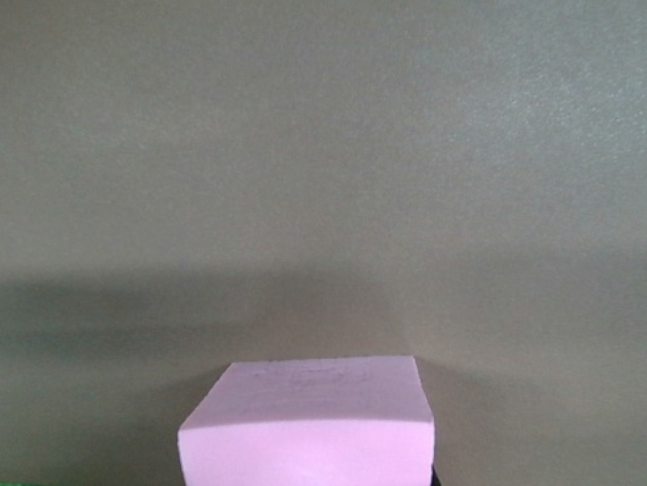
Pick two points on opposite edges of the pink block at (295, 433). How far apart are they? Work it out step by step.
Real span ~ 6.0 cm
Opposite edges: (177, 433), (434, 433)
Span in pixels = 434 - 177 = 257 px
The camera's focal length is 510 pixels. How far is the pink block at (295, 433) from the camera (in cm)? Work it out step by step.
Distance = focal length * real span / span in pixels = 510 * 6.0 / 257 = 11.9 cm
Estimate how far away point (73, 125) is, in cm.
16.6
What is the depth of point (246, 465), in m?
0.120
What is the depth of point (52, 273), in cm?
17.4
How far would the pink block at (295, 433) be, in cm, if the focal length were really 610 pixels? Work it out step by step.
Distance = focal length * real span / span in pixels = 610 * 6.0 / 257 = 14.2 cm
